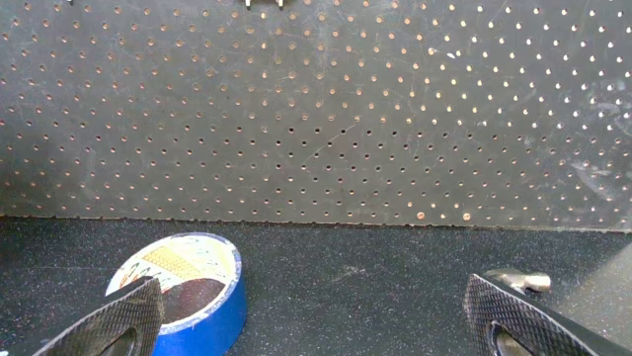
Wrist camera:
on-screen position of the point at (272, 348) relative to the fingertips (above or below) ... Below
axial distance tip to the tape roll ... 0.135 m
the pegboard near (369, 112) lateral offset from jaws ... Right: 0.049 m
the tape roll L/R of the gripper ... Left
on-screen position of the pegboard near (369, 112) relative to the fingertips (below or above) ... Above
